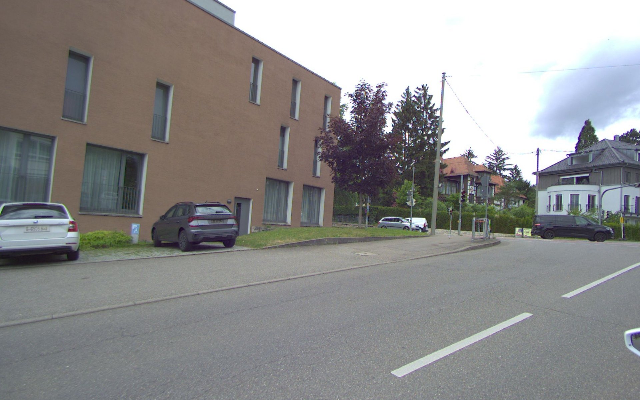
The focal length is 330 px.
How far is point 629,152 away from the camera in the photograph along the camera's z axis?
46249 mm

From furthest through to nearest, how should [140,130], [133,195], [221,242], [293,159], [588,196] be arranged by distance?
[588,196] → [293,159] → [133,195] → [140,130] → [221,242]

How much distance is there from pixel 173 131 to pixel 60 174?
15.2ft

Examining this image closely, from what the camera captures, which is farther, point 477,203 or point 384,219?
point 477,203

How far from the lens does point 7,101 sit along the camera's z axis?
35.6 feet

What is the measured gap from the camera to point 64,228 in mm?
7728

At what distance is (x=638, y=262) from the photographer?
9.17 metres

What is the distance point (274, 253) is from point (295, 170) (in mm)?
11780

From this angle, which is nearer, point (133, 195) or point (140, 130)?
point (140, 130)

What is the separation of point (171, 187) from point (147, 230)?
6.90 feet

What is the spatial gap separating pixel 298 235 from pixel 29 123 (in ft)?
32.9

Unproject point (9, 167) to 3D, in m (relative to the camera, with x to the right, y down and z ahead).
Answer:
(-10.85, -1.16, 11.39)

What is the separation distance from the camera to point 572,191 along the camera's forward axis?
4707 centimetres

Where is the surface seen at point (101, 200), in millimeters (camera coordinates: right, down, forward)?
(-9063, -86, 13439)

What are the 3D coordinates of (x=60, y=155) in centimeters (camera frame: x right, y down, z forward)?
(-955, -163, 1197)

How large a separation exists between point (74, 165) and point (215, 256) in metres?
7.62

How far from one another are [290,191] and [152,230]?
388 inches

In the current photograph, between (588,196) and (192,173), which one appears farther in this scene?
(588,196)

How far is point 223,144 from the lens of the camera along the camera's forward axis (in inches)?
670

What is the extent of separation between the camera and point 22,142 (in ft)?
37.5

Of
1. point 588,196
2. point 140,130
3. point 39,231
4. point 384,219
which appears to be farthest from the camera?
point 588,196

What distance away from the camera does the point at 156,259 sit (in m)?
8.37

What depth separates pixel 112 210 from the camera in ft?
44.2
